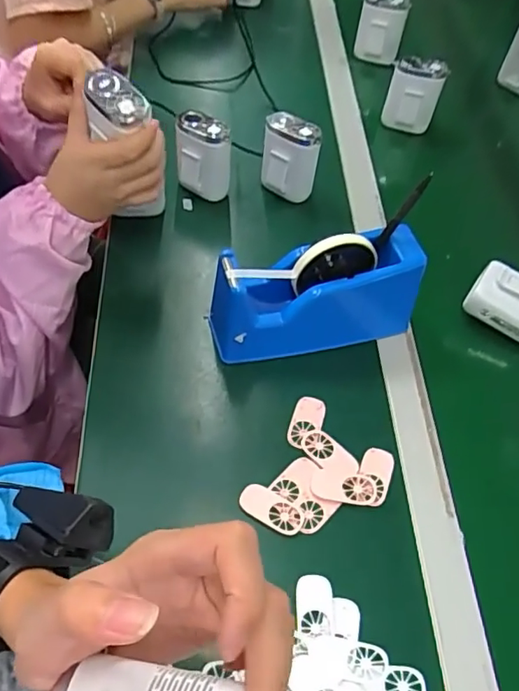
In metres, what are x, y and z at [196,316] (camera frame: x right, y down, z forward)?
(-0.068, -0.028, 0.595)

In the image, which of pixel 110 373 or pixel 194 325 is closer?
pixel 110 373

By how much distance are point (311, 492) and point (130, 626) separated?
320 mm

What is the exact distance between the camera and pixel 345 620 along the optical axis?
40.4 centimetres

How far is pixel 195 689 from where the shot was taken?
19.4 centimetres

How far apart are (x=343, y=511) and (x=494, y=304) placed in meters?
0.287

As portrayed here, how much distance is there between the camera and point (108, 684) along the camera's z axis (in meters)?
0.200

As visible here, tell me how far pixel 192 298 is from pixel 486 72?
1.136m

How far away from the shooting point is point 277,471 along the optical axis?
48.3cm

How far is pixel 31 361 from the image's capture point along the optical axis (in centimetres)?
57.8

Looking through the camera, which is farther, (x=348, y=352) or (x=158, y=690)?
(x=348, y=352)

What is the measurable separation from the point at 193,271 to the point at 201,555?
0.482 m

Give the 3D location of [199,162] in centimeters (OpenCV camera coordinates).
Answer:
(-7.2, -20.9, 68.0)

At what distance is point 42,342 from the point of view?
0.578 metres

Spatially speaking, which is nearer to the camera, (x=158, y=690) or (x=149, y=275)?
(x=158, y=690)

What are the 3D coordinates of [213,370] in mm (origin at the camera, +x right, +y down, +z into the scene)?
(-47, 28, 553)

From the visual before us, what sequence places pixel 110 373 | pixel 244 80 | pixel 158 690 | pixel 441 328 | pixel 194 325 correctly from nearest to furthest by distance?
pixel 158 690
pixel 110 373
pixel 194 325
pixel 441 328
pixel 244 80

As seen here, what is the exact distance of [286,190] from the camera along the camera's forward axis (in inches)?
28.43

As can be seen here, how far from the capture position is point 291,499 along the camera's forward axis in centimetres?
46.5

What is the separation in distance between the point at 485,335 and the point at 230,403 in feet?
1.033

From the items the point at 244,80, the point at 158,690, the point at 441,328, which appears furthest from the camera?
the point at 244,80

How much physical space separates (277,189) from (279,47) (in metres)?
0.390

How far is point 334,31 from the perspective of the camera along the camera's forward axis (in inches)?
42.13
